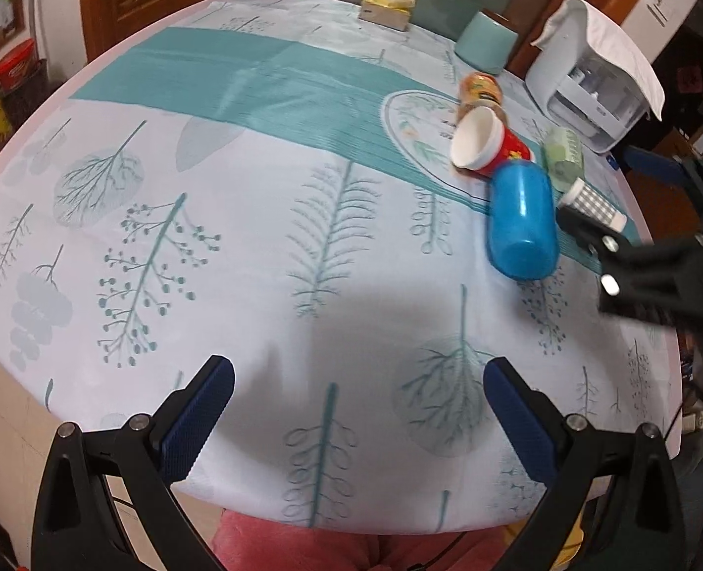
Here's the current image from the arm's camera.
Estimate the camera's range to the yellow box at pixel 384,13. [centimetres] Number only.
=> 44.7
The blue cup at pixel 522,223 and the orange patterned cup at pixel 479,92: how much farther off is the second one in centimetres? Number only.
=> 8.5
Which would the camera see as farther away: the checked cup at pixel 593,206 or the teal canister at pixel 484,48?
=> teal canister
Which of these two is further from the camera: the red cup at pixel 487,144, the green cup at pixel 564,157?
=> green cup
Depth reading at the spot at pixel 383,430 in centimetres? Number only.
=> 17.8
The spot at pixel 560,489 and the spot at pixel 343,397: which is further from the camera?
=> spot at pixel 343,397
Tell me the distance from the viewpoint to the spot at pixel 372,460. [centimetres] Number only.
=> 16.8
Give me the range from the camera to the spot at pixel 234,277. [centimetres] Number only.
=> 19.2
